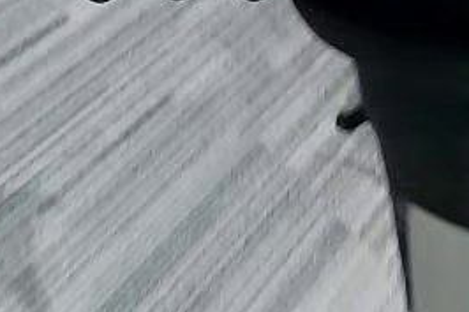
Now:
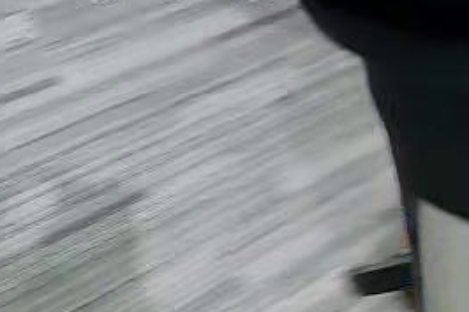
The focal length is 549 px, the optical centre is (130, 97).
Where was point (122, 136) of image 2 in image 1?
[135, 53]
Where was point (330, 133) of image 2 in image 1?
hidden
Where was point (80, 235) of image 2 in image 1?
[130, 142]
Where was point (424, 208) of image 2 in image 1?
on the gripper
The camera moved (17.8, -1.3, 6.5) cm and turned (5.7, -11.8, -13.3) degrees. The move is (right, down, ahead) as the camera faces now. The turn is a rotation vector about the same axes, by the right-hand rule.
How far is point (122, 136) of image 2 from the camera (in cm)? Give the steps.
In image 1: (135, 53)
Lens distortion: small
With the camera's turn undone = (135, 53) rotated by (-5.7, 11.8, 13.3) degrees = (253, 123)
Parallax in x = 253 - 122 = 131 px
Pixels from centre = 253 - 130 = 123 px
Depth = (focal length * move right - pixels from centre * move ahead) / parallax = (549 * 17.8 - 123 * 6.5) / 131 = (9772.2 - 799.5) / 131 = 8972.7 / 131 = 68.5 cm
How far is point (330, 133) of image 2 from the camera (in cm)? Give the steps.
In image 1: hidden, so can't triangulate
Depth: about 73.6 cm
